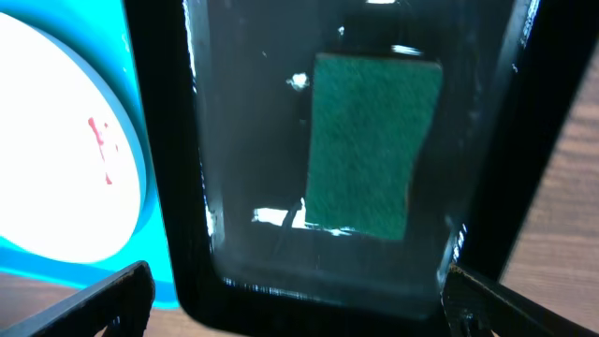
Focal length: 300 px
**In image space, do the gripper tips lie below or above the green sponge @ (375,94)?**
below

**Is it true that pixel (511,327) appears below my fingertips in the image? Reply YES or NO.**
YES

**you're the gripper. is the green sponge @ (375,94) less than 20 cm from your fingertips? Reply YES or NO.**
YES

